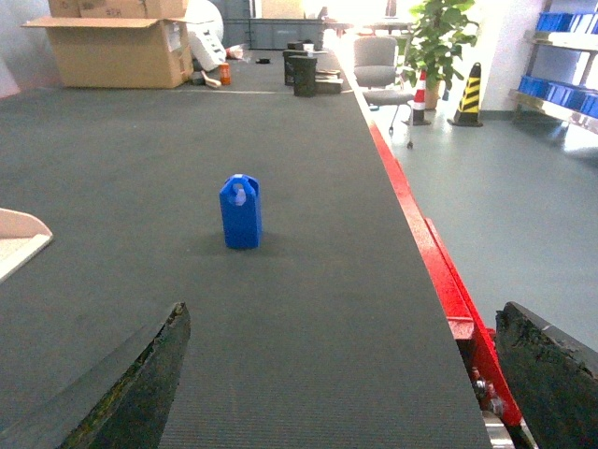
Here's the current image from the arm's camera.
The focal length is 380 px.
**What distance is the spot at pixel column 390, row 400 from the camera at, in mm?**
Close to 319 millimetres.

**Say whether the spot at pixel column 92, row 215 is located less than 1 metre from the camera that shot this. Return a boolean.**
True

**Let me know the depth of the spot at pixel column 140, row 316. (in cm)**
39.9 centimetres.

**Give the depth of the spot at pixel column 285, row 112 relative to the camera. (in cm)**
The spot at pixel column 285, row 112 sits about 116.0 centimetres away.

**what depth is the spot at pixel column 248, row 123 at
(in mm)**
It's roughly 1058 millimetres from the lens.

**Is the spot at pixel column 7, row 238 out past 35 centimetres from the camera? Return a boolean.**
True

